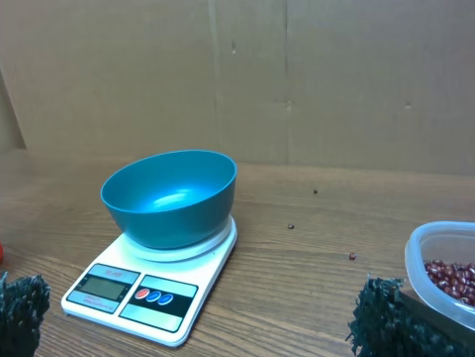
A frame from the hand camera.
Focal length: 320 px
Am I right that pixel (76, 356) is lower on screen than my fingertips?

Yes.

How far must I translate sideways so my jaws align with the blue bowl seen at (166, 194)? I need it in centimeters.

It's 5.9cm left.

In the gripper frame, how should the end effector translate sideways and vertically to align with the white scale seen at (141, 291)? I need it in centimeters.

Shift 7.0cm left and 18.2cm down.

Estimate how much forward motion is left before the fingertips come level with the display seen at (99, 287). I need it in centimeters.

20.4cm in the pointing direction.

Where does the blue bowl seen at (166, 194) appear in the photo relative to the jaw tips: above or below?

In the photo, the blue bowl seen at (166, 194) is above the jaw tips.

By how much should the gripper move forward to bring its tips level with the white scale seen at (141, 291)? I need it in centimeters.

Looks like 18.9cm.

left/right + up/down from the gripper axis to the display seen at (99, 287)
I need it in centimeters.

You'd move 12.0cm left and 19.1cm down.

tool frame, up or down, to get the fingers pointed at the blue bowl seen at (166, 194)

You'd move down.

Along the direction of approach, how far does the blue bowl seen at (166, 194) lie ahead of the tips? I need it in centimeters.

34.7cm along the approach axis.

